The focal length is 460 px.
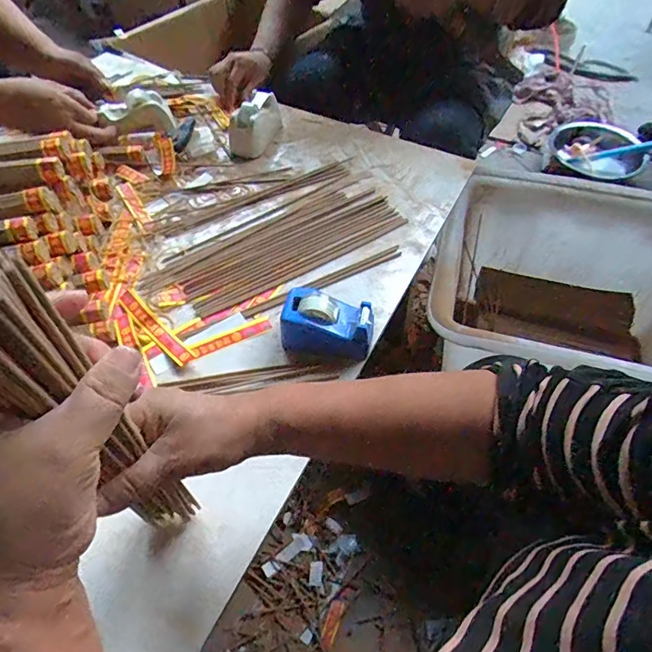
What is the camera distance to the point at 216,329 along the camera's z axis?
1.748ft

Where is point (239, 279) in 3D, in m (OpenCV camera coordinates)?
(-0.110, -0.059, 0.584)

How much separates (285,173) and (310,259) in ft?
0.646

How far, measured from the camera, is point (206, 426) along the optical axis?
0.943 ft

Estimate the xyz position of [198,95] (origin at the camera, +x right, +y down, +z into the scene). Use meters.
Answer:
(-0.233, -0.423, 0.844)

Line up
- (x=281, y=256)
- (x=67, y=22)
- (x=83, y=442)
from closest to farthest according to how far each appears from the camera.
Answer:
(x=83, y=442), (x=281, y=256), (x=67, y=22)

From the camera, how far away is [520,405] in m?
0.305

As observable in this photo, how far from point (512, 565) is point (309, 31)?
1.174 meters

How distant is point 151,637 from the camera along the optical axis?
0.356m

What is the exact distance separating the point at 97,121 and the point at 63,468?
27.04 inches

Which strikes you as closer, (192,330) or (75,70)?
(192,330)

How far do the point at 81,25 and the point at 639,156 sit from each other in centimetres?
220.2

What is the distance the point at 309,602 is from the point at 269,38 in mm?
1084

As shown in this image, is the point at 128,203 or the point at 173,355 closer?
the point at 173,355

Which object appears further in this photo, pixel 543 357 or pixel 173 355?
pixel 543 357

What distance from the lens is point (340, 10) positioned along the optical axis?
1008 millimetres

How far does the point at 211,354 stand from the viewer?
51.1 cm

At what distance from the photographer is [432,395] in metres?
0.320

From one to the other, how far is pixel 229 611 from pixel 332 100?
1.075m

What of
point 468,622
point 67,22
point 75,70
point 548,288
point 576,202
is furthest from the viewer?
point 67,22

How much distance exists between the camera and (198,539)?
39.9cm

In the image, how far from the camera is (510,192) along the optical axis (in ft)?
2.854

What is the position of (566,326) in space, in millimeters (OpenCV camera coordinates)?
(510, 1, 977)
